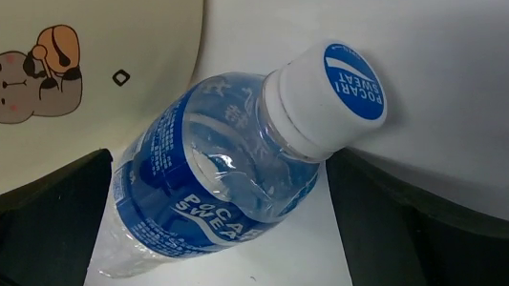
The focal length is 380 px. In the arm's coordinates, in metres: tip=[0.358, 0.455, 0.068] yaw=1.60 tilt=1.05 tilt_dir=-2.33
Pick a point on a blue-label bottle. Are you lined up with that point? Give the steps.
Blue-label bottle: pixel (212, 173)
Going straight down, the gripper lands at: (218, 157)
Error right in the image ≈ 0.023 m
Error up in the image ≈ 0.005 m (measured parallel to the ground, though from here the point appears below the landing spot)
Image right, in the arm's axes = (cos(yaw), sin(yaw)) = (cos(1.60), sin(1.60)) = (-0.029, 1.000)
Image up, in the arm's axes = (-sin(yaw), cos(yaw)) = (-1.000, -0.029)
Move = error right · image right + error up · image up = 0.023 · (-0.029, 1.000) + 0.005 · (-1.000, -0.029) = (-0.006, 0.023) m
New position = tip + move = (0.358, 0.455) + (-0.006, 0.023) = (0.352, 0.478) m
Distance to move = √((-0.006)² + 0.023²) = 0.024 m
Lined up (within 0.02 m)? 0.024 ≥ 0.02, so no
